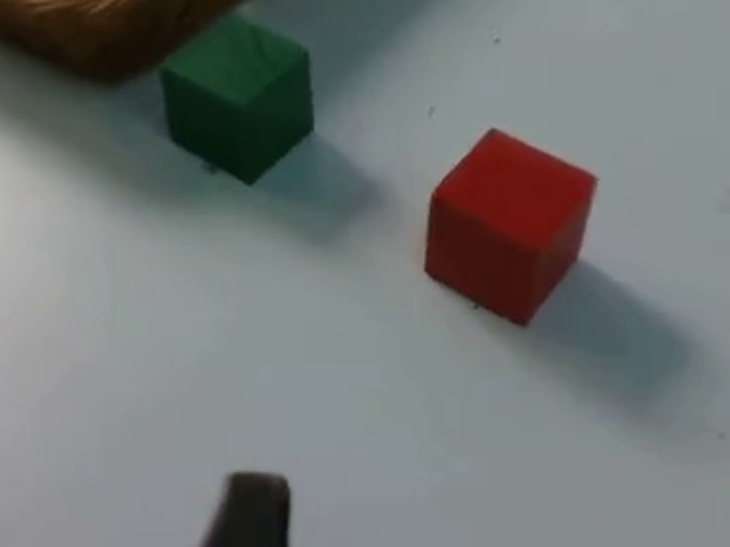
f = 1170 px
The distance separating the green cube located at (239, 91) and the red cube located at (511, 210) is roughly 5 inches.
